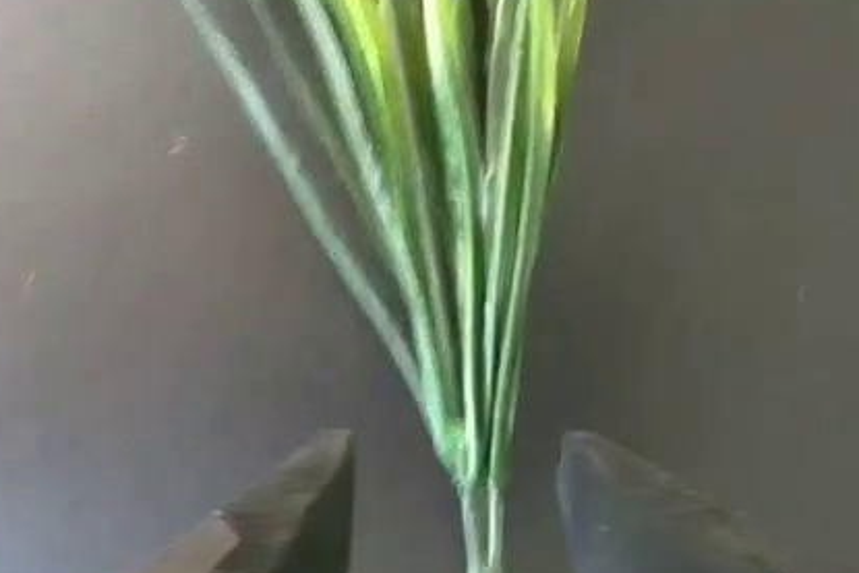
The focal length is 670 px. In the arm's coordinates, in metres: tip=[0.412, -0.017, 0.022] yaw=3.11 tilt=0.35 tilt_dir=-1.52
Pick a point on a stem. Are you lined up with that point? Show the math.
Stem: pixel (475, 365)
Going straight down, the gripper lands at: (460, 449)
Gap right in the image ≈ 0.002 m
Gap up in the image ≈ 0.016 m
Image right, in the arm's axes = (cos(yaw), sin(yaw)) = (cos(3.11), sin(3.11)) = (-1.000, 0.032)
Image up, in the arm's axes = (-sin(yaw), cos(yaw)) = (-0.032, -1.000)
Move = gap right · image right + gap up · image up = 0.002 · (-1.000, 0.032) + 0.016 · (-0.032, -1.000) = (-0.003, -0.016) m
Target = tip + move = (0.412, -0.017) + (-0.003, -0.016) = (0.409, -0.033) m
Distance to move = √((-0.003)² + (-0.016)²) = 0.016 m
Lined up (within 0.02 m)? 0.016 < 0.02, so yes
